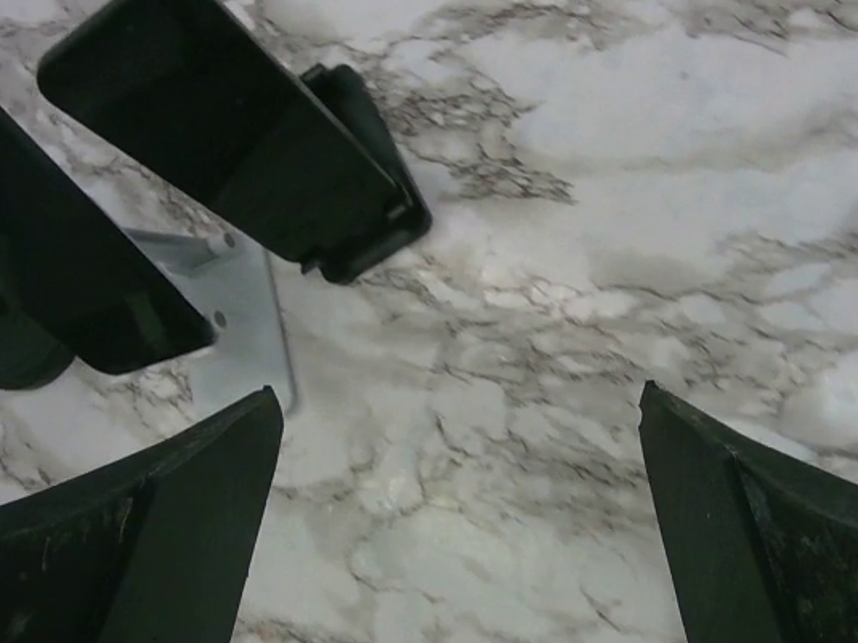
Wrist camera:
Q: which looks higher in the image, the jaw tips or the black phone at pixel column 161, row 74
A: The black phone at pixel column 161, row 74.
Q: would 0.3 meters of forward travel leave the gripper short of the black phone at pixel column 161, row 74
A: No.
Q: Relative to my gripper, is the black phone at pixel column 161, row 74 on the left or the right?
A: left
